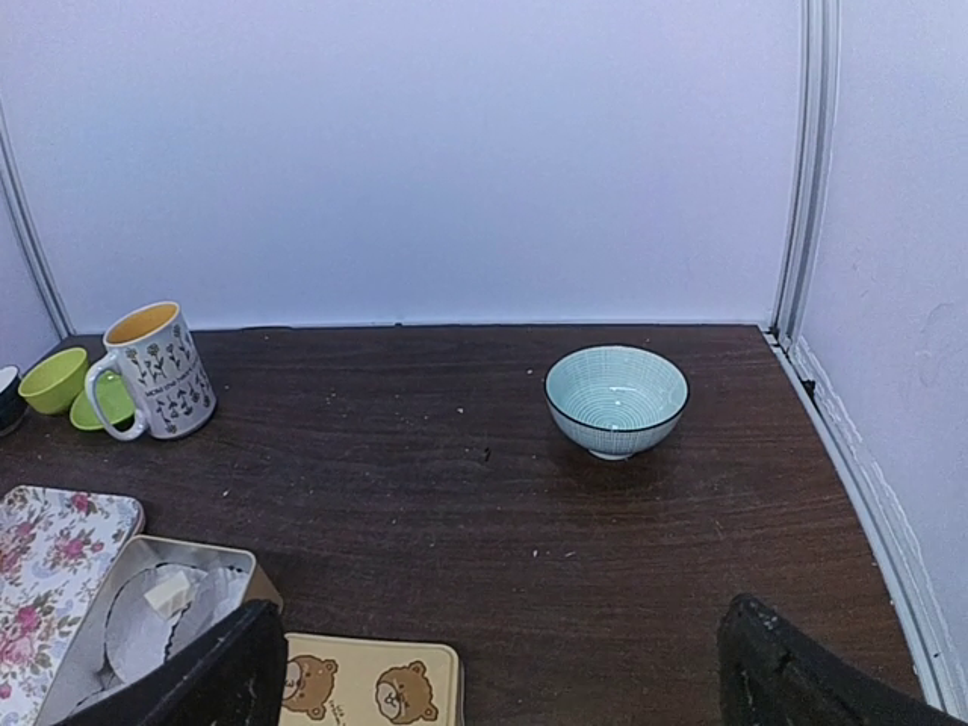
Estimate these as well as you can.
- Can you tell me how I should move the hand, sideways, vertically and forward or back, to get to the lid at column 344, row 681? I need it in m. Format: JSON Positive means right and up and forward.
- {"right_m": -0.09, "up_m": -0.18, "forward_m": 0.09}
